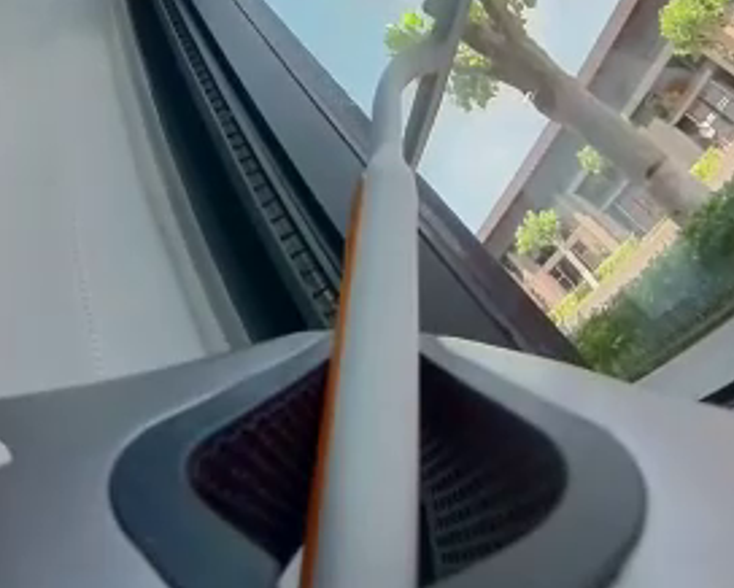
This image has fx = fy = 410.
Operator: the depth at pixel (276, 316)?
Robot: 27.6 cm
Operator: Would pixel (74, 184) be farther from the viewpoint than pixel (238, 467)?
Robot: yep
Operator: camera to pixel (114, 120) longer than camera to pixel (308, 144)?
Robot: yep
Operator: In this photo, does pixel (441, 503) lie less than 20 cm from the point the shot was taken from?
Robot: yep
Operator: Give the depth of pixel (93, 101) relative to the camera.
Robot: 34.9 cm
